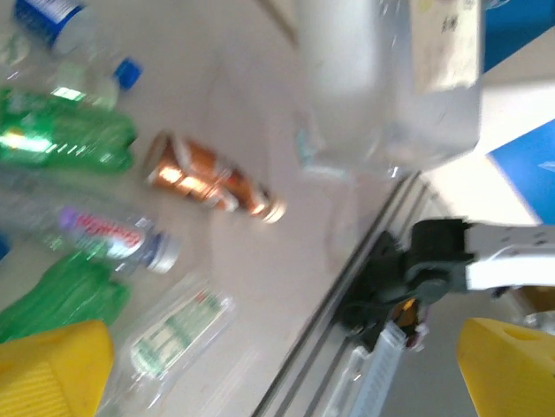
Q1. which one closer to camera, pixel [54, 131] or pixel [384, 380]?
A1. In this photo, of pixel [54, 131] and pixel [384, 380], the one closer to the camera is pixel [54, 131].

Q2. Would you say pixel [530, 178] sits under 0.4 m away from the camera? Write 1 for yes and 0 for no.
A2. 0

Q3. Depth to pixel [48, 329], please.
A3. The camera sees pixel [48, 329] at a depth of 0.225 m.

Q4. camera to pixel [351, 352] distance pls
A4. Seen from the camera, pixel [351, 352] lies at a depth of 0.431 m.

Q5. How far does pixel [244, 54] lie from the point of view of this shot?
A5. Measured from the camera, pixel [244, 54] is 0.547 m away.

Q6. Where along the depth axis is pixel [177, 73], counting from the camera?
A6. Measured from the camera, pixel [177, 73] is 0.450 m away.

